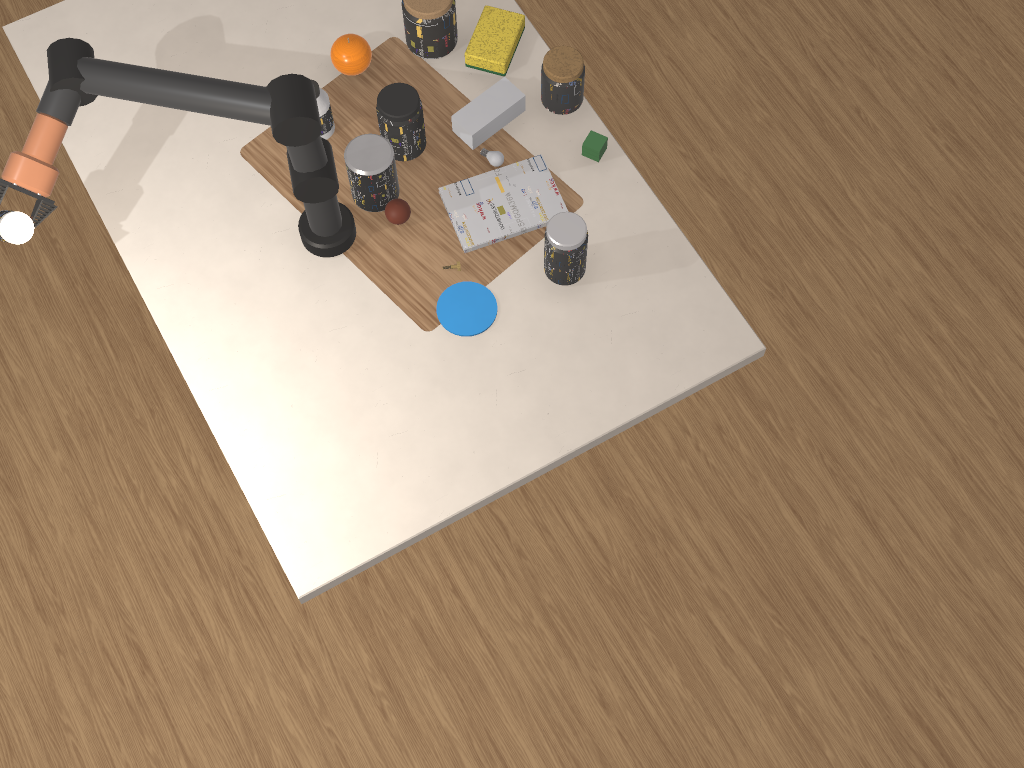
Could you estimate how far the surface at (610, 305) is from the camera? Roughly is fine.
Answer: Approx. 2.1 m
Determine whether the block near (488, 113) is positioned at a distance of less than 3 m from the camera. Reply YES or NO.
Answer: YES
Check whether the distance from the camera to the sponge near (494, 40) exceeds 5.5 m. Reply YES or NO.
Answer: NO
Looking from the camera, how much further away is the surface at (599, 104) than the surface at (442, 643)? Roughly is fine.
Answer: Approx. 0.5 m
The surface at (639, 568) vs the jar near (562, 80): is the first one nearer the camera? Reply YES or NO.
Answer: NO
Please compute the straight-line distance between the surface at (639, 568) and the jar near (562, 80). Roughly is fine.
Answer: Approx. 1.1 m
